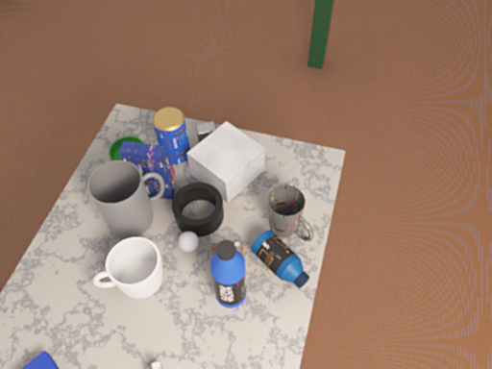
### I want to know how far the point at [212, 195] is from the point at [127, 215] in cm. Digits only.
17.7

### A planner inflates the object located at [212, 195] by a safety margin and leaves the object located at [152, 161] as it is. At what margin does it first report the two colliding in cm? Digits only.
2.0

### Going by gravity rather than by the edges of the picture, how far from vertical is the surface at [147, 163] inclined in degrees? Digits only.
0

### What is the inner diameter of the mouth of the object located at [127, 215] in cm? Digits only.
9.5

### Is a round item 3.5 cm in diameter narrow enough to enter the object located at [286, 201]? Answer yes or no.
Yes

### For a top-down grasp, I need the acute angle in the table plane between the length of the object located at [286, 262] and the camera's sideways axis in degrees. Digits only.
48

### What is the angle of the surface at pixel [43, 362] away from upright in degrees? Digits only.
89

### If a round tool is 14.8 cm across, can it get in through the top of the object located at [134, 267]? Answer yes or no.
No

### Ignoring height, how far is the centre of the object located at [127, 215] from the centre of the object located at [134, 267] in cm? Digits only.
14.0

